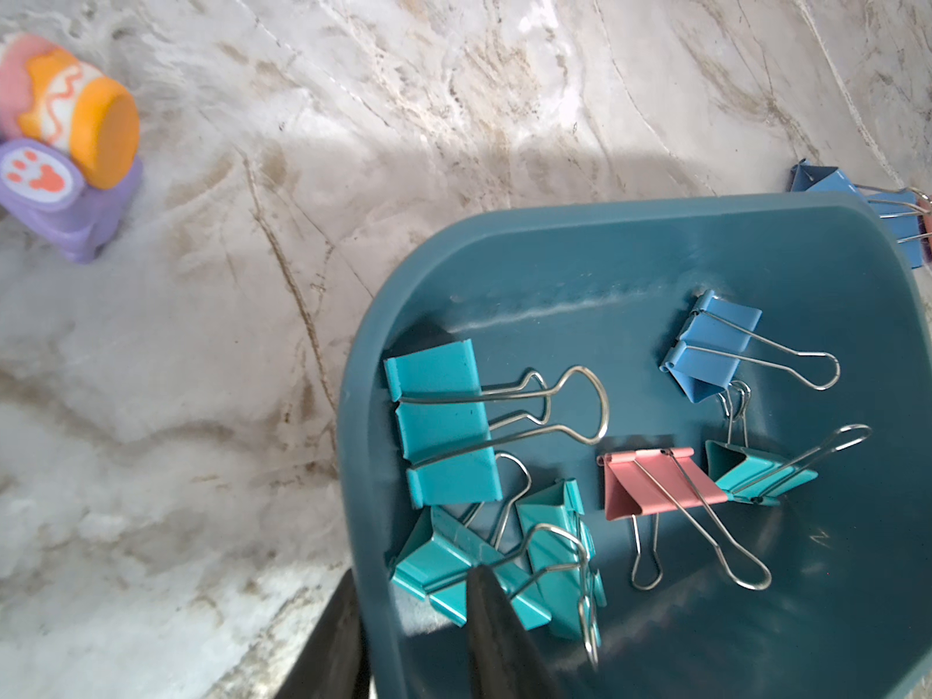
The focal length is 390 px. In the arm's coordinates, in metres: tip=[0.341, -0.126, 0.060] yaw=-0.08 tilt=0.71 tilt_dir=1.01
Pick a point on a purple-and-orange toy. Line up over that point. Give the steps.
Purple-and-orange toy: pixel (10, 124)
Spot straight below the gripper: (381, 540)
Error right in the picture ≈ -0.092 m
Error up in the picture ≈ 0.098 m
Picture right, in the arm's axes = (cos(yaw), sin(yaw)) = (cos(-0.08), sin(-0.08)) = (0.997, -0.080)
Picture up, in the arm's axes = (-sin(yaw), cos(yaw)) = (0.080, 0.997)
Move = error right × picture right + error up × picture up = -0.092 × (0.997, -0.080) + 0.098 × (0.080, 0.997) = (-0.084, 0.105) m
Target = tip + move = (0.341, -0.126) + (-0.084, 0.105) = (0.257, -0.021) m
Distance to move = √((-0.084)² + 0.105²) = 0.134 m
Already lined up (within 0.02 m)? 0.134 ≥ 0.02, so no
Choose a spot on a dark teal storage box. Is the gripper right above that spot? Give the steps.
Dark teal storage box: pixel (573, 285)
Spot straight below the gripper: (381, 540)
Error right in the picture ≈ 0.070 m
Error up in the picture ≈ 0.085 m
Picture right, in the arm's axes = (cos(yaw), sin(yaw)) = (cos(-0.08), sin(-0.08)) = (0.997, -0.080)
Picture up, in the arm's axes = (-sin(yaw), cos(yaw)) = (0.080, 0.997)
Move = error right × picture right + error up × picture up = 0.070 × (0.997, -0.080) + 0.085 × (0.080, 0.997) = (0.077, 0.079) m
Target = tip + move = (0.341, -0.126) + (0.077, 0.079) = (0.418, -0.047) m
Distance to move = √(0.077² + 0.079²) = 0.110 m
Lined up (within 0.02 m)? 0.110 ≥ 0.02, so no
